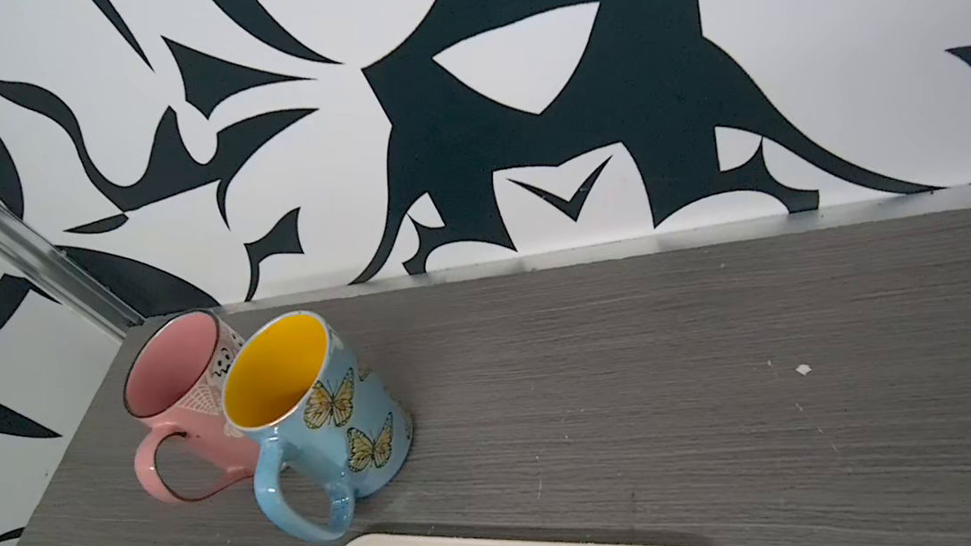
(1) Of the pink mug at <191, 341> and the pale blue butterfly-printed ceramic mug at <310, 405>, which lies nearer to the camera? Reply in plain English.
Solution: The nearer one is the pale blue butterfly-printed ceramic mug.
(2) Estimate the pale blue butterfly-printed ceramic mug at <310, 405>'s real width, not how big it looks in the image. No need to be exact. Reply in plain English.
Solution: Close to 0.13 meters.
(3) Taking depth into account, what's the distance between the pale blue butterfly-printed ceramic mug at <310, 405> and the pink mug at <191, 341>? No need to be exact. Reply in plain English.
Solution: About 0.15 meters apart.
